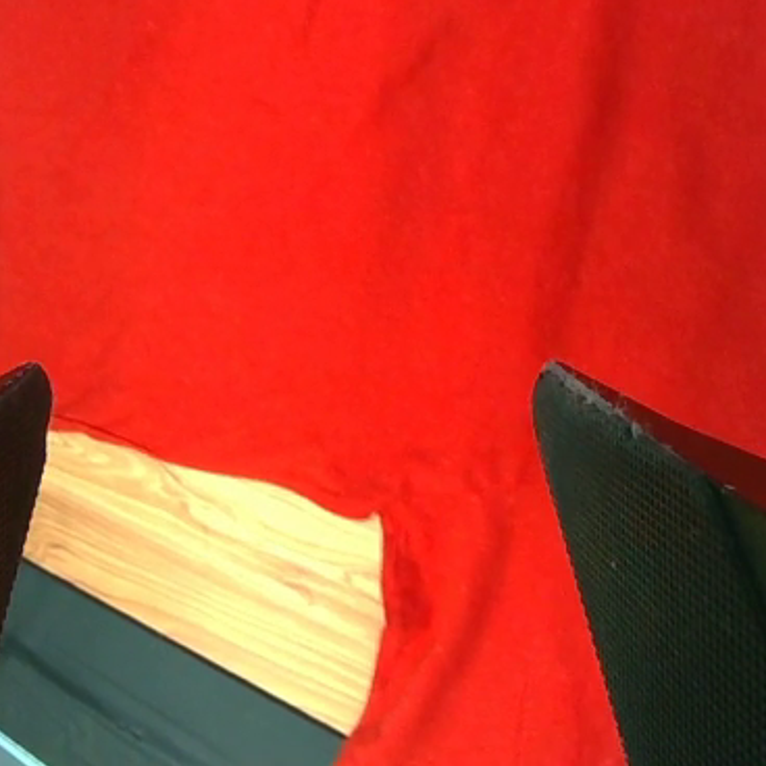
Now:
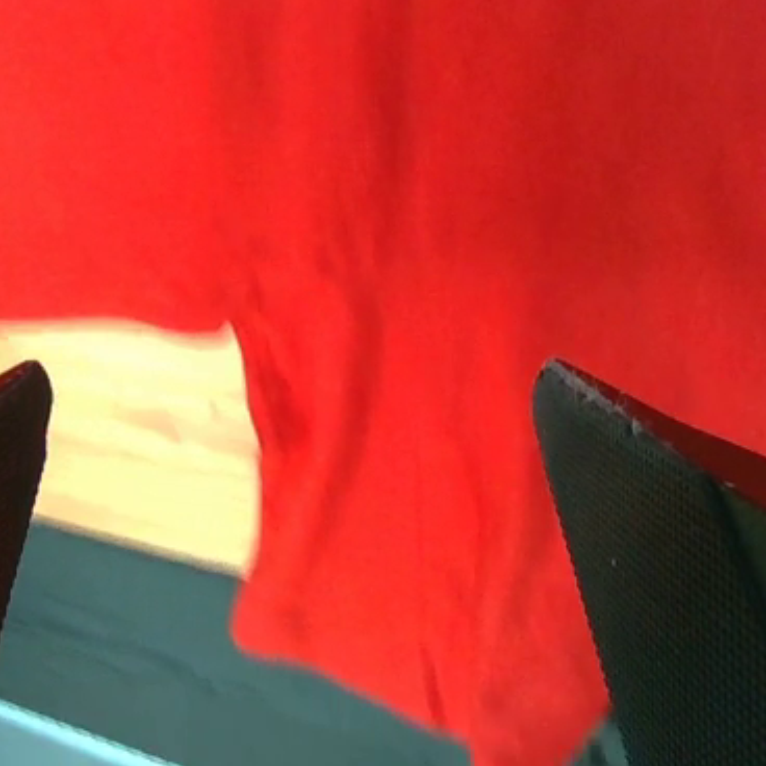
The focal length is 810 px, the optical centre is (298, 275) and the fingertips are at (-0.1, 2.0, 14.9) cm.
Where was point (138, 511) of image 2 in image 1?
[262, 654]
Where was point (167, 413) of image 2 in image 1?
[305, 573]
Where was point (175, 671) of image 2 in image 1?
out of view
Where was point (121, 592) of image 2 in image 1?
[231, 725]
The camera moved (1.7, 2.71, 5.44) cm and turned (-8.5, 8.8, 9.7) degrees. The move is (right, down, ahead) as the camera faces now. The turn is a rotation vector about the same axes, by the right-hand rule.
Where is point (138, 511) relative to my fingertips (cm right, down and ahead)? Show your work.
Match in image 1: (262, 654)
Lens distortion: small
With the camera's turn undone = (262, 654) rotated by (8.5, -8.8, -9.7) degrees = (194, 531)
Disparity in x = 194 − 138 = 56 px
Pixels from centre = 194 − 298 = -104 px
Depth = (focal length × move right − pixels from centre × move ahead) ÷ disparity = (810 × 1.7 − (-104) × 5.44) ÷ 56 = (1377 − (-565.76)) ÷ 56 = 1942.76 ÷ 56 = 34.7 cm
Right of the camera = (x − centre x) × depth ÷ focal length = (138 − 298) × 34.7 ÷ 810 = -6.9 cm
Down from the camera = (y − centre y) × depth ÷ focal length = (511 − 275) × 34.7 ÷ 810 = 10.1 cm
Offset = (right, down, depth) − fingertips = (-6.9, 10.1, 34.7) − (-0.1, 2.0, 14.9) = (-6.8, 8.1, 19.8) cm
Would the fingertips close on that exact spot? no
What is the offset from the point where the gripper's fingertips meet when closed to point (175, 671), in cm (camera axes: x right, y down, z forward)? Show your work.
Match in image 1: out of view, so can't triangulate
Depth by eye ≈ 35.5 cm
Right of the camera ≈ -5.5 cm
Down from the camera ≈ 17.5 cm
Offset = (right, down, depth) − fingertips = (-5.5, 17.5, 35.5) − (-0.1, 2.0, 14.9) = (-5.4, 15.5, 20.6) cm
Would the fingertips close on that exact spot? no
